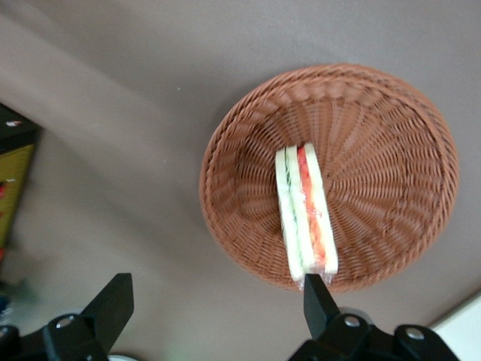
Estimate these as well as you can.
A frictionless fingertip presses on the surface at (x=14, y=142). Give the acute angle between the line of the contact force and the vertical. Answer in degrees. 88
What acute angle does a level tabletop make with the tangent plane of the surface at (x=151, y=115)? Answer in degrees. 0
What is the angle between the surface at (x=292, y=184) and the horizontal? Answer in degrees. 46
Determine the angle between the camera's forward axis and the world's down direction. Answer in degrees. 23
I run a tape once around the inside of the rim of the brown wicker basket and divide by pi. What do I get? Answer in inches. 11
